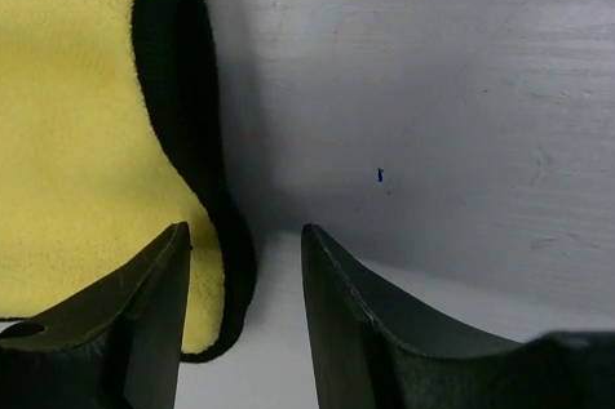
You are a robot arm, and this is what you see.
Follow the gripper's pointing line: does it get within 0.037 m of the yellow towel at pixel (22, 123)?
no
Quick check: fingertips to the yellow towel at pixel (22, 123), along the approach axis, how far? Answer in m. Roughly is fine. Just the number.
0.03
